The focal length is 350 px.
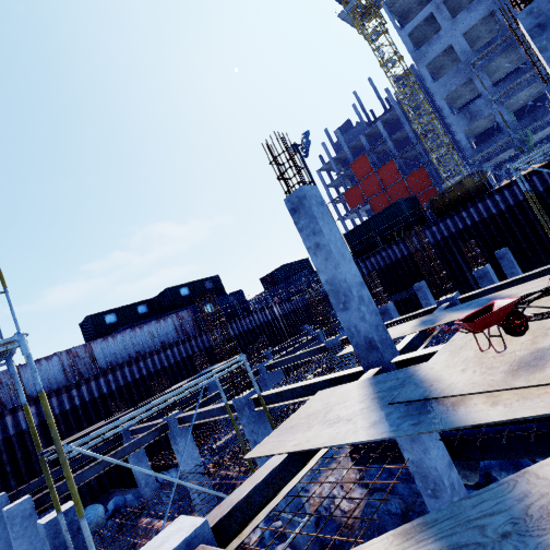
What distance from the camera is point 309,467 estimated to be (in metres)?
5.13

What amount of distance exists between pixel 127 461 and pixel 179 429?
9.89m

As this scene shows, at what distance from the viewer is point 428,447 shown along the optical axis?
684cm

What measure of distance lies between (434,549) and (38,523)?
7.93m

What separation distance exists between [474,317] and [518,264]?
18.6 meters

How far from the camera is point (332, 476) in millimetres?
12887

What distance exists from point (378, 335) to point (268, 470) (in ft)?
11.7

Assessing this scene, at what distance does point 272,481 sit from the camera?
4.82 metres

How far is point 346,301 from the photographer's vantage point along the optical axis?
7355 mm

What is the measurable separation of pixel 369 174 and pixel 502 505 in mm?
73630

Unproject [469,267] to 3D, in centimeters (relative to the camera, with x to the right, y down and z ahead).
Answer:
(1236, -49, 2151)

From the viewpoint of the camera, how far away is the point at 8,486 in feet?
58.5

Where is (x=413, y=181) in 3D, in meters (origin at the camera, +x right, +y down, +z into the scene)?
(24.07, -16.31, 58.73)

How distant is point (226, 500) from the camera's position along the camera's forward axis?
4474 mm

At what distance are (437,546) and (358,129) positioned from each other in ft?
250

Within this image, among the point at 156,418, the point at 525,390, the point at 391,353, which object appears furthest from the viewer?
the point at 156,418

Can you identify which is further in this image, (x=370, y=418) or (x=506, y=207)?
(x=506, y=207)

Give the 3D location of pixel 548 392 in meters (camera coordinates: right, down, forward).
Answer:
(2.64, 1.12, 3.30)

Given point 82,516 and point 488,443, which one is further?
point 488,443

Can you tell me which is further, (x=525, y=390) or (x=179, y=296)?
(x=179, y=296)

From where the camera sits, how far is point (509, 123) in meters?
30.7

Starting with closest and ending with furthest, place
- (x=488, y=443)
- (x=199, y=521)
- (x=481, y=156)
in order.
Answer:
(x=199, y=521) → (x=488, y=443) → (x=481, y=156)

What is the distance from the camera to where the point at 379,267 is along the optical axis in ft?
84.0
